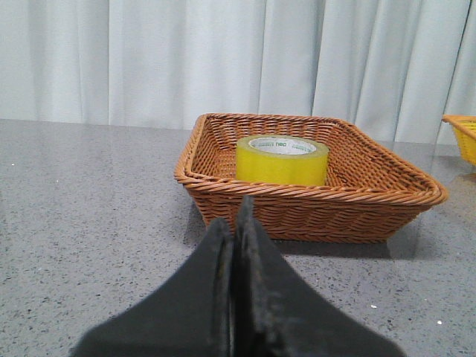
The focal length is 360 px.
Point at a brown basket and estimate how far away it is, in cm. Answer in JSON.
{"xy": [312, 212], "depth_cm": 31.2}
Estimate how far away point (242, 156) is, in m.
0.419
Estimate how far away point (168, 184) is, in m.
0.469
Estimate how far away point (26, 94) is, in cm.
75.8
